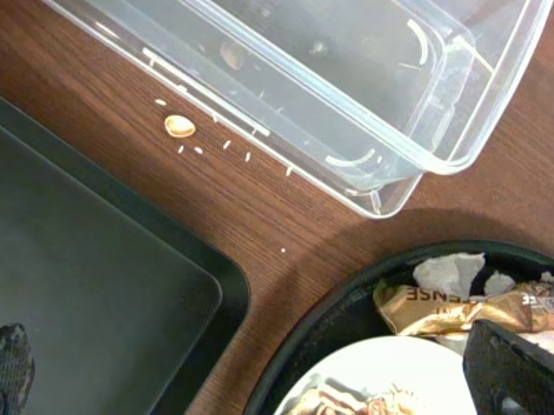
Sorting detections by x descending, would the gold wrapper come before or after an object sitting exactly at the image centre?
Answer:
before
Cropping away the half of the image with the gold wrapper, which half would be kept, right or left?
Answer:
left
